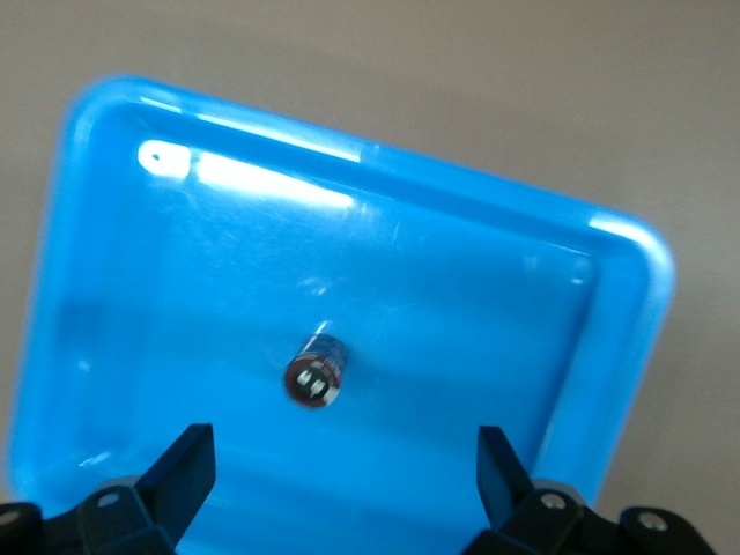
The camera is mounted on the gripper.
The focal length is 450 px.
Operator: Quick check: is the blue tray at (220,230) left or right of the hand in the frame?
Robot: left
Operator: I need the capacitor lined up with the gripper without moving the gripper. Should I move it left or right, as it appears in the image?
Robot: right
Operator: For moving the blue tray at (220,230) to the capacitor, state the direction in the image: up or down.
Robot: down
